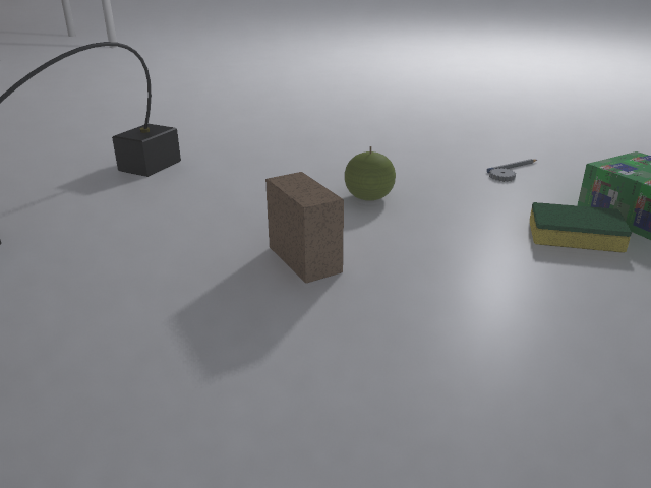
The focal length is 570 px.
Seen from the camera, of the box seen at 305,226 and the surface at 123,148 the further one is the surface at 123,148.
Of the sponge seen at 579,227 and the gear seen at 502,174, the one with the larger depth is the gear.
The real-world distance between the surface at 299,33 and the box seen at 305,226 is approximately 75 in.
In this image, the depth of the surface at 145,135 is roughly 35 in.
